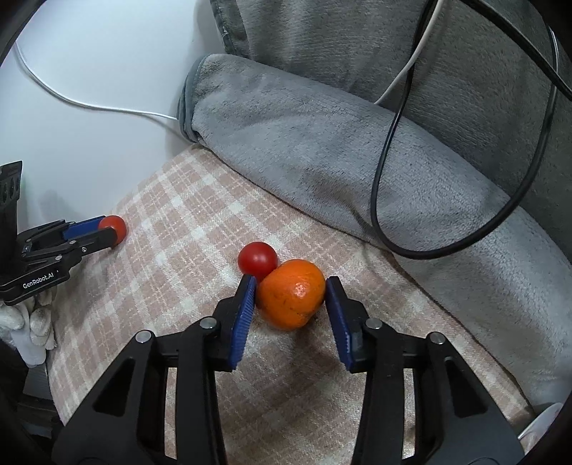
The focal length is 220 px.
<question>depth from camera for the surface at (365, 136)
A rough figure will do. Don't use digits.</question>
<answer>Five inches.</answer>
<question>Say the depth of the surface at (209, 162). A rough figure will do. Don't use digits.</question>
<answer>Eight inches.</answer>
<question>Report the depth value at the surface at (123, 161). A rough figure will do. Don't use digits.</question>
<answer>Eight inches.</answer>
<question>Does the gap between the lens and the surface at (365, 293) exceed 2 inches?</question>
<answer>Yep.</answer>
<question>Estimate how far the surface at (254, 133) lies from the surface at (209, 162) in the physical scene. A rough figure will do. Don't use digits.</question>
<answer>Three inches.</answer>
